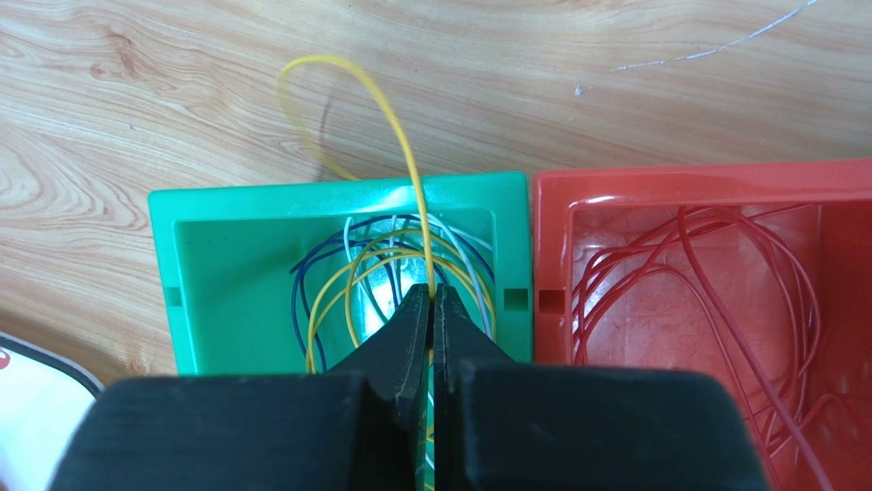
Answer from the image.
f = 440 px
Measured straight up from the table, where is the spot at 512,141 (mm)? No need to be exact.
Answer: Its height is 0 millimeters.
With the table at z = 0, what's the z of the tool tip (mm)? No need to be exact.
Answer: The tips are 57 millimeters up.
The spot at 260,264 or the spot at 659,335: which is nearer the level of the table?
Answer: The spot at 659,335 is lower.
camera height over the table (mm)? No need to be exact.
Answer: It's 198 millimeters up.
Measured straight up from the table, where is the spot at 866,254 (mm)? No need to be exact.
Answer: It's 25 millimeters up.
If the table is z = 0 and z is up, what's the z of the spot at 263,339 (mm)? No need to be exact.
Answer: It's 41 millimeters up.
